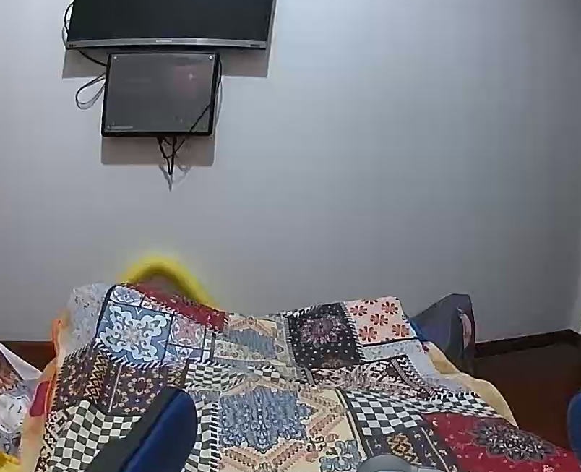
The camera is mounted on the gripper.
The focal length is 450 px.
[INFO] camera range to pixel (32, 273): 4.9 ft
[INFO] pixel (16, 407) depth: 2.1 ft
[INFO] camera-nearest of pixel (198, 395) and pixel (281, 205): pixel (198, 395)
